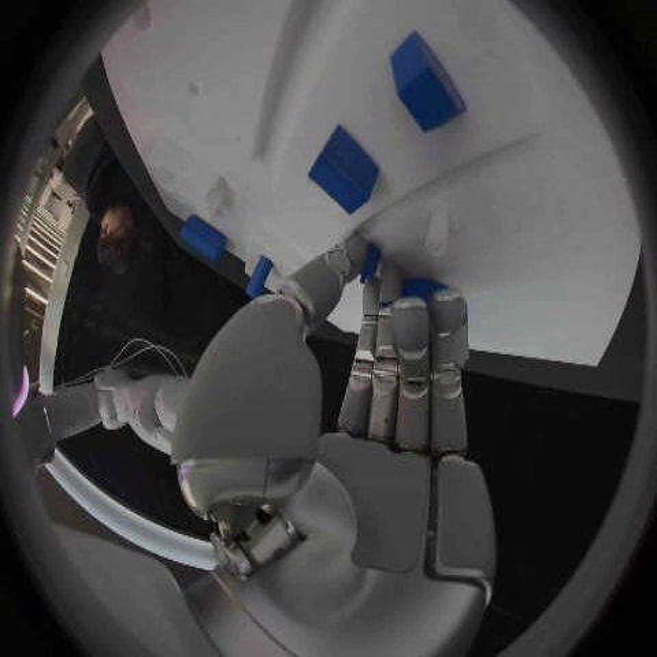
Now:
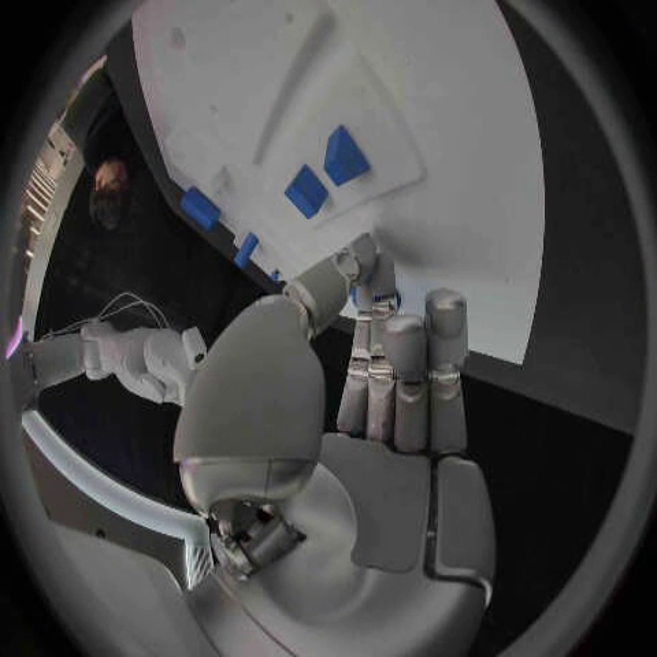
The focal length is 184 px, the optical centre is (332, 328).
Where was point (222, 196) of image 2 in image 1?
[223, 217]
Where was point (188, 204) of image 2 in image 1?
[188, 234]
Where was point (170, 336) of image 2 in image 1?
[183, 383]
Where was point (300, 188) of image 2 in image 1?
[337, 160]
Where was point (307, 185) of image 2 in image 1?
[348, 155]
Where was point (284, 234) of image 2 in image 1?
[304, 250]
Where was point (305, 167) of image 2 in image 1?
[340, 130]
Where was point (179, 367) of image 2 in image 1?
hidden
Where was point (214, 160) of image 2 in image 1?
[207, 171]
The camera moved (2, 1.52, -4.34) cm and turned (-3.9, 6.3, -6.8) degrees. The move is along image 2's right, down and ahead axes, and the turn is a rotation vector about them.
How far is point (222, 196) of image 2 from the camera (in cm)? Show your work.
Match in image 1: (223, 217)
Lens distortion: too large to triangulate
Estimated depth ≈ 18.9 cm
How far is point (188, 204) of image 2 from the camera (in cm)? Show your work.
Match in image 1: (188, 234)
Lens distortion: too large to triangulate
Estimated depth ≈ 19.9 cm
